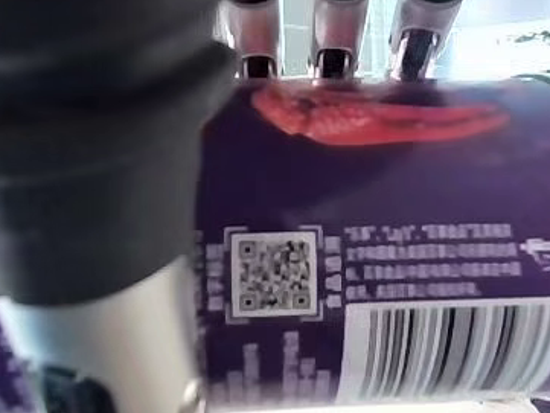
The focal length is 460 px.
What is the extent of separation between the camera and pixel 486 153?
10.0 cm

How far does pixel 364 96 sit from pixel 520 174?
37 millimetres

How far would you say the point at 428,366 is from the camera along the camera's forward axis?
0.099 metres

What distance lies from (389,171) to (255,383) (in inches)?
2.01

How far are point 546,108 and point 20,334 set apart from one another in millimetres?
115

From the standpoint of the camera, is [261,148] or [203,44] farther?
[261,148]

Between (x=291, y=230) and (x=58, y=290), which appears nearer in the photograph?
(x=58, y=290)

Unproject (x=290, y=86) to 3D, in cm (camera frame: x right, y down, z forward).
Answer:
(0.4, -2.8, 10.7)

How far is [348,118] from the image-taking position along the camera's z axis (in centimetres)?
10.2

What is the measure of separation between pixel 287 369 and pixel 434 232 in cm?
4.0

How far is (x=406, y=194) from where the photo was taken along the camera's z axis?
9.6 cm

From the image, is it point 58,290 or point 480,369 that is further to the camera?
point 480,369

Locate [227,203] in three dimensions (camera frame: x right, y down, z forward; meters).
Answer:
(-0.010, -0.001, 0.092)

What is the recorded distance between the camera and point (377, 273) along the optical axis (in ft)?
0.305

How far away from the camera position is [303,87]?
0.348 ft

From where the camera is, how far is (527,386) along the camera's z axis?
108mm

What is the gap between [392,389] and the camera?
0.101 m

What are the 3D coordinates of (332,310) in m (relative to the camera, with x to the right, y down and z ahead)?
(0.011, 0.020, 0.092)

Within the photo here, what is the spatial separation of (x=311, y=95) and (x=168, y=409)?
70 mm

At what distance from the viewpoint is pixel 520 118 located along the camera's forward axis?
107 millimetres
